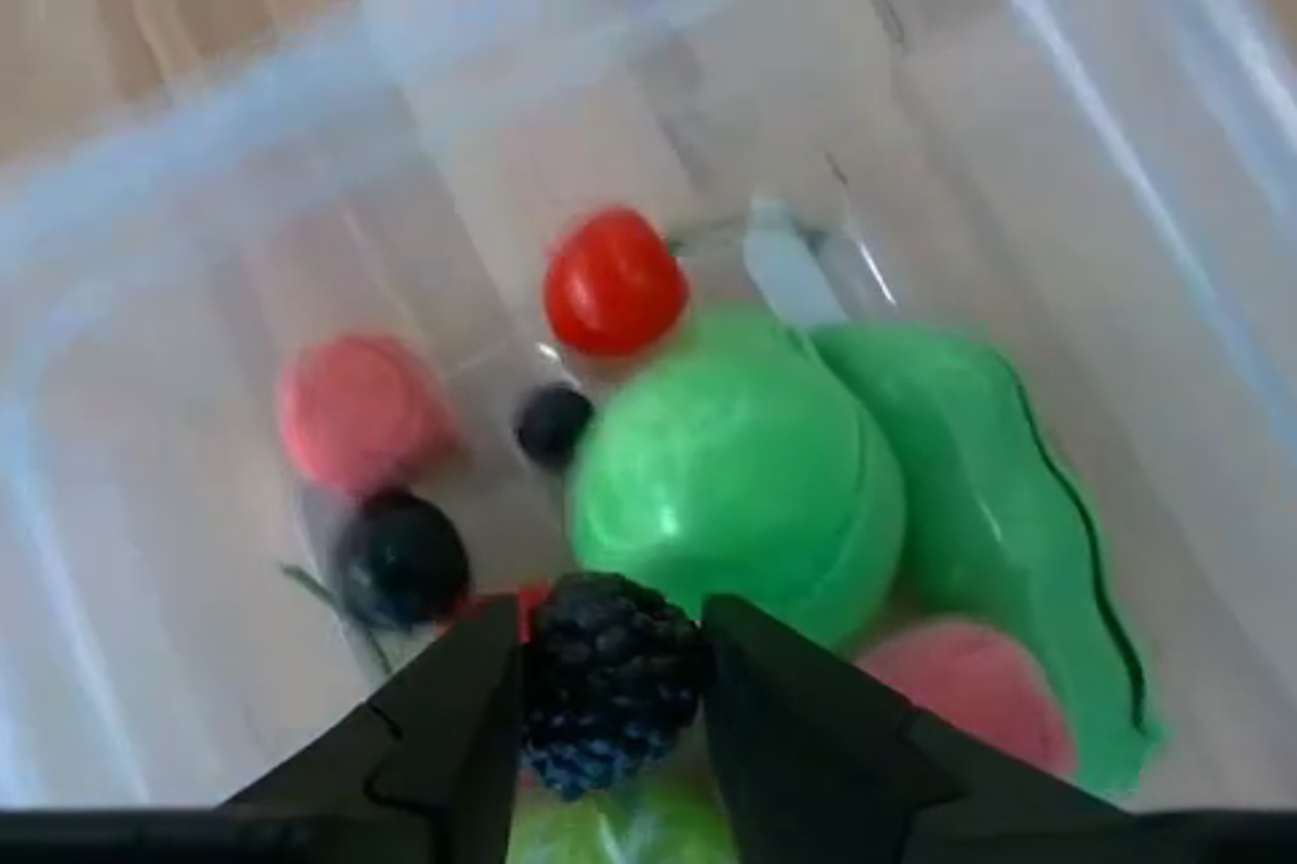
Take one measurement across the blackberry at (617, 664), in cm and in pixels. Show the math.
True size ≈ 2.3 cm
Opposite edges: (617, 576), (617, 785)
Apparent size = 785 - 576 = 209 px
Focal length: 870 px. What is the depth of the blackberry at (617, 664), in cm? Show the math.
Distance = focal length · true size / apparent size = 870 · 2.3 / 209 = 9.6 cm
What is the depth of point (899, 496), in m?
0.12
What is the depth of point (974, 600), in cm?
12.5
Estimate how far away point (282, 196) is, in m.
0.17
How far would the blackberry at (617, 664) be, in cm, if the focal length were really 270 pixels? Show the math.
Distance = focal length · true size / apparent size = 270 · 2.3 / 209 = 3.0 cm
